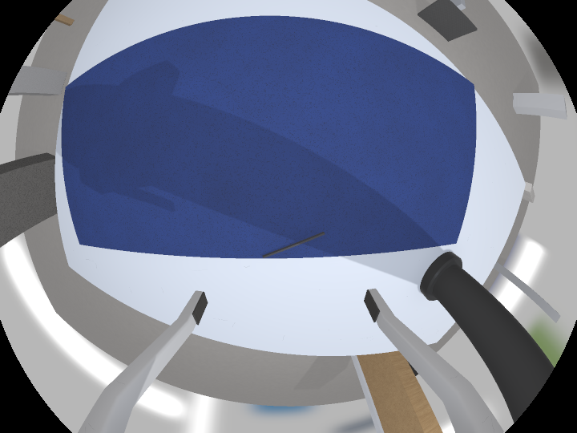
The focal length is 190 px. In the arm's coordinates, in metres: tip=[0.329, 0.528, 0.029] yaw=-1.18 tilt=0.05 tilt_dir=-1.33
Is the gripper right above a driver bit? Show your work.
Driver bit: pixel (293, 244)
Spot straight below the gripper: (279, 232)
Error right in the image: about 0.014 m
Error up in the image: about -0.014 m
Image right, in the arm's axes = (cos(yaw), sin(yaw)) = (cos(-1.18), sin(-1.18)) = (0.381, -0.925)
Image up, in the arm's axes = (-sin(yaw), cos(yaw)) = (0.925, 0.381)
Move = error right * image right + error up * image up = 0.014 * (0.381, -0.925) + (-0.014) * (0.925, 0.381) = (-0.008, -0.018) m
Goal = tip + move = (0.329, 0.528) + (-0.008, -0.018) = (0.321, 0.510) m
Length of the move = sqrt((-0.008)^2 + (-0.018)^2) = 0.01970 m
Lined up (within 0.02 m)? 0.01970 < 0.02, so yes
